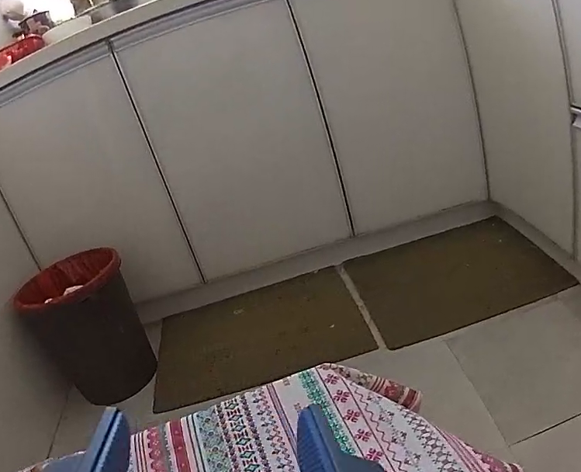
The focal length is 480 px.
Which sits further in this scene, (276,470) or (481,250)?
(481,250)

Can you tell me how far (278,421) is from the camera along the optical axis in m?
0.475

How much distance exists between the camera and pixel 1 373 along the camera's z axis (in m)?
0.797

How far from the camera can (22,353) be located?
899 millimetres

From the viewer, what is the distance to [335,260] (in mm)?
1252

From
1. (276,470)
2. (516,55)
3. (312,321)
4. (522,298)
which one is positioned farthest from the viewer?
(312,321)

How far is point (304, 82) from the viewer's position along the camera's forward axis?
104.3 centimetres

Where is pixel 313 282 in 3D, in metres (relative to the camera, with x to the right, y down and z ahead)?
(0.061, 0.118, 1.235)

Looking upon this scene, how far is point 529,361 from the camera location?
79.4cm

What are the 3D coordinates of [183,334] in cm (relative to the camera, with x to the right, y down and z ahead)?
(-26.8, 24.8, 116.5)

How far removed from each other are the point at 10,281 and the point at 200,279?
0.474 metres

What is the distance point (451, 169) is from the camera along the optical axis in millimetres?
1184

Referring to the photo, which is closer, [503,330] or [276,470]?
[276,470]

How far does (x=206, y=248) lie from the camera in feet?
3.833

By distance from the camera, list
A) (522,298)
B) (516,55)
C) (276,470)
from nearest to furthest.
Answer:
(276,470) → (516,55) → (522,298)

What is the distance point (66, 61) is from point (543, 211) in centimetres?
110.2

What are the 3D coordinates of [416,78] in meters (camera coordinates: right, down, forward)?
(0.305, -0.378, 1.073)

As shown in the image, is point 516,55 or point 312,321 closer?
point 516,55

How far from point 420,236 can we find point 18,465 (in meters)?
1.103

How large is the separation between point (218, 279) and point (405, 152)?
22.44 inches

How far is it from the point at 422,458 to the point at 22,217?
1.049 metres

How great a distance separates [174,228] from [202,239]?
2.89 inches

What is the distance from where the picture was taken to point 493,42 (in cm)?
93.1
